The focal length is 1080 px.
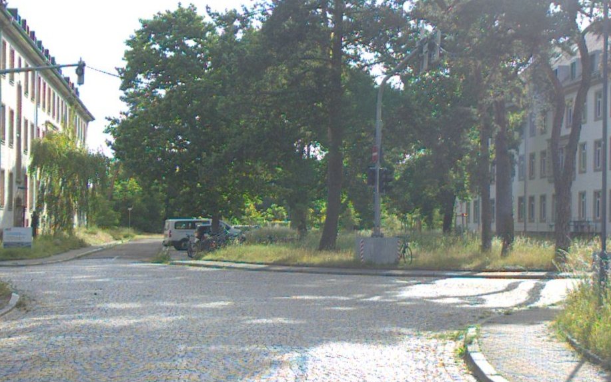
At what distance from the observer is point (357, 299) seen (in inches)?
908

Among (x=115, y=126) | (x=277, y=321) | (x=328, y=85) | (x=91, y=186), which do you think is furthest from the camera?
(x=91, y=186)

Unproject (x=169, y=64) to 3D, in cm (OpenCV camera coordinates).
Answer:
(-736, -657, 5846)

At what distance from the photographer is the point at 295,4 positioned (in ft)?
146

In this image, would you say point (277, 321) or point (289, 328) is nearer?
point (289, 328)

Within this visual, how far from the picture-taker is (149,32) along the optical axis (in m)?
59.2

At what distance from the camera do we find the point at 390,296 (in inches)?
963

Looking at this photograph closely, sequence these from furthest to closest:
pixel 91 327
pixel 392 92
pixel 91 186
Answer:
pixel 91 186 > pixel 392 92 > pixel 91 327

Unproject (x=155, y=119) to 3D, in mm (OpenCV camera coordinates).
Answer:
(-7841, -3597, 56232)

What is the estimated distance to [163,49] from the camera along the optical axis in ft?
191

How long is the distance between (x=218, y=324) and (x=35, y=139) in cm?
5880

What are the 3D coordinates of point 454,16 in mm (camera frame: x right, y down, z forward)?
(5421, -6076, 39613)

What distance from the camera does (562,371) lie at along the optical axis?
11.4 m

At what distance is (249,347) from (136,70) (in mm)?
44990

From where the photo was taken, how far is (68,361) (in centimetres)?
1208

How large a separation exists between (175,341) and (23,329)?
3.01 m

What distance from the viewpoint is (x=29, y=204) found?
229ft

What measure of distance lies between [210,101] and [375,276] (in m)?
25.0

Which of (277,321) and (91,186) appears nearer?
(277,321)

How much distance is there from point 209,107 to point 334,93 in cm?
1063

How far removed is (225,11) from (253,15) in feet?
4.10

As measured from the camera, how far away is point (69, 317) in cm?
1776

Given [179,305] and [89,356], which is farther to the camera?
[179,305]
